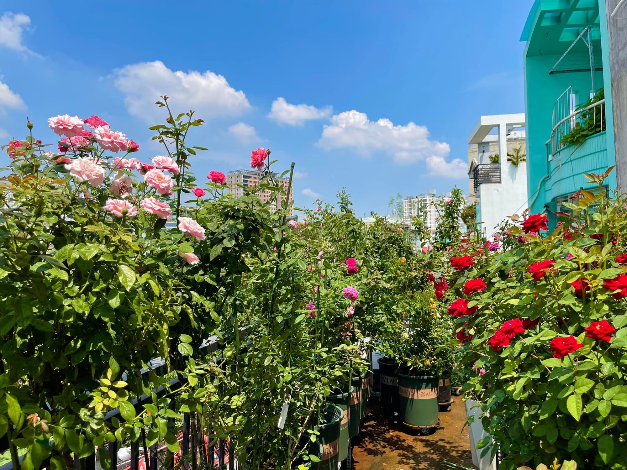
From one end to the other, the flower pot @ <345, 418> is roughly 0.4 metres.
At full length, the pale pink rose @ <86, 171> measures close to 0.1 metres.
